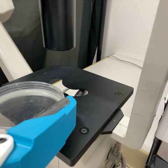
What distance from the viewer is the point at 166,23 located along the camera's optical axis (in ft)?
0.41

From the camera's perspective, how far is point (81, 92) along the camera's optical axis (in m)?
0.28

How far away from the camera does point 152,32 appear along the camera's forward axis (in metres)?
0.13

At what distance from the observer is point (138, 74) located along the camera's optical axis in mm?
797

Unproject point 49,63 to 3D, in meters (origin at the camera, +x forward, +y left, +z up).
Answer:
(0.818, 0.177, 0.103)

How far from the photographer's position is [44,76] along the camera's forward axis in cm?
31.4

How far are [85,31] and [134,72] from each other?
0.38 metres

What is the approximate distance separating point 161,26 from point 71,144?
0.15m

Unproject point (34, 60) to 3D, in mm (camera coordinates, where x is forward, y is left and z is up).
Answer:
(743, 230, 108)

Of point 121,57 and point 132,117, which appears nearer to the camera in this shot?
point 132,117

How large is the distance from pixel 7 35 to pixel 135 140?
295 millimetres

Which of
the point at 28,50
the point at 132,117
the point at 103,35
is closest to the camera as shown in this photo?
the point at 132,117

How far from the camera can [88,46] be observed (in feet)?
3.30

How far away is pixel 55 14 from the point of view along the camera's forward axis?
188 mm

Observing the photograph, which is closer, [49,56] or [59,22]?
[59,22]

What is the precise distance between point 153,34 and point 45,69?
0.25m

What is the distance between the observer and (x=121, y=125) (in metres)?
0.22
